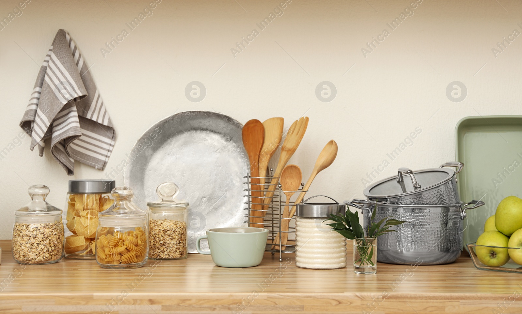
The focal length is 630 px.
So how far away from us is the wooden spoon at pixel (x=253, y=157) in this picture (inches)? I'd estimate 56.6in.
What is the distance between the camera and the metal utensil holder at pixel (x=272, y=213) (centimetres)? It's about 143.4cm away.
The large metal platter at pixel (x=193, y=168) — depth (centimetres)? About 150.5cm.
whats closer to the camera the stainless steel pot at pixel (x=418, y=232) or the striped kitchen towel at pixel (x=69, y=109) The stainless steel pot is closer.
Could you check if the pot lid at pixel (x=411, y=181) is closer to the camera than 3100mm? yes
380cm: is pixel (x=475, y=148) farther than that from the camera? no
